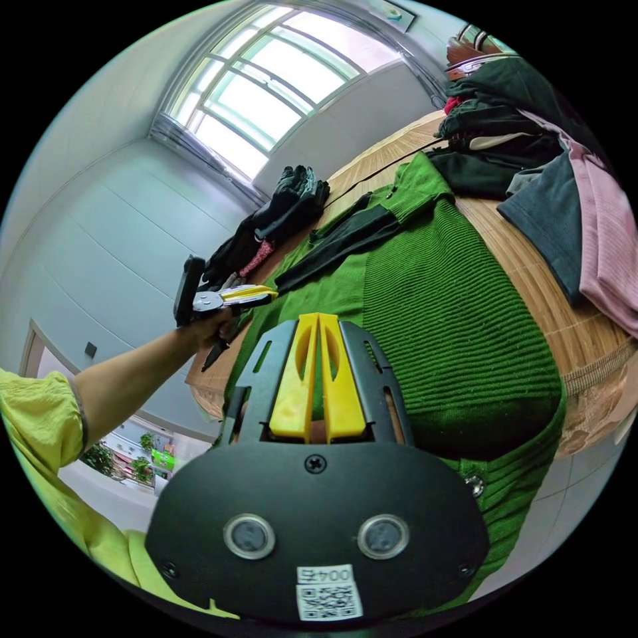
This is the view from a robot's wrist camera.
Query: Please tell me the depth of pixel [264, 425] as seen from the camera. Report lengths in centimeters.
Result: Maybe 6.1 centimeters.
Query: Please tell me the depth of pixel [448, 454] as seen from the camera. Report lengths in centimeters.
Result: Maybe 11.6 centimeters.
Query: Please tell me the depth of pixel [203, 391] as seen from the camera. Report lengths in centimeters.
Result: Maybe 72.6 centimeters.
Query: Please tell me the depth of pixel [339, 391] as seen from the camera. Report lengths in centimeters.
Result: Maybe 7.3 centimeters.
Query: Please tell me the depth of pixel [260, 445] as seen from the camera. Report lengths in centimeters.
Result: Maybe 4.8 centimeters.
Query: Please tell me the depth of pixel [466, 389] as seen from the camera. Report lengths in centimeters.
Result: Maybe 12.1 centimeters.
